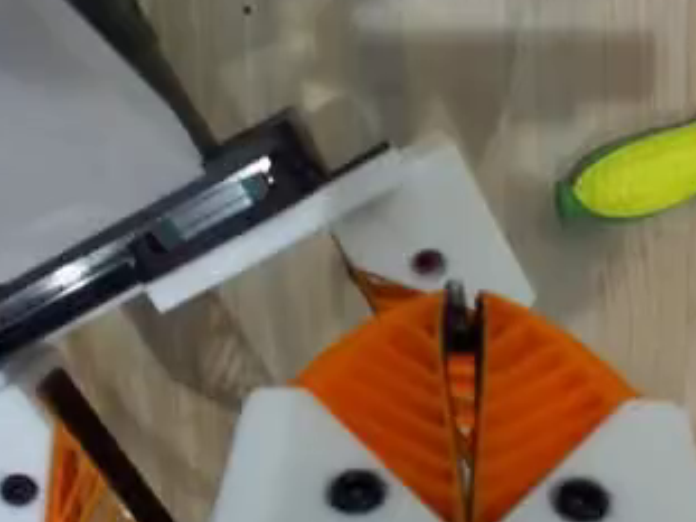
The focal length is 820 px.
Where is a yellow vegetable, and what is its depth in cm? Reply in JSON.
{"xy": [659, 169], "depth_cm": 36.6}
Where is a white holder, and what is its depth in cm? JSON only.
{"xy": [421, 234], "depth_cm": 22.2}
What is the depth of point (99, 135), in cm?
16.6
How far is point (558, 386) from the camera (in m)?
0.169
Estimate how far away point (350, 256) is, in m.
0.222
